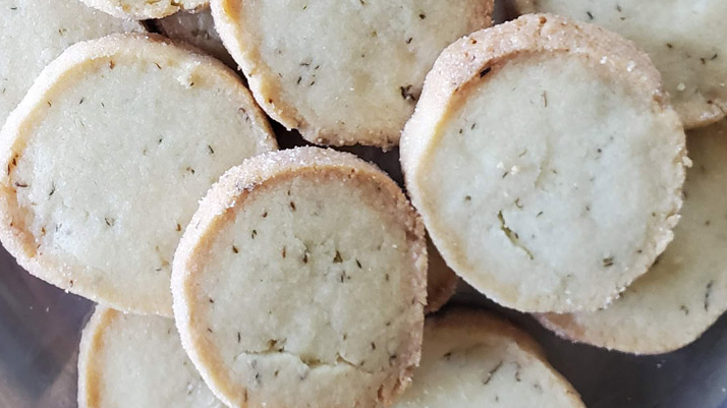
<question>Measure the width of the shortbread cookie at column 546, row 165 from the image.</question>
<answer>About 5.1 cm across.</answer>
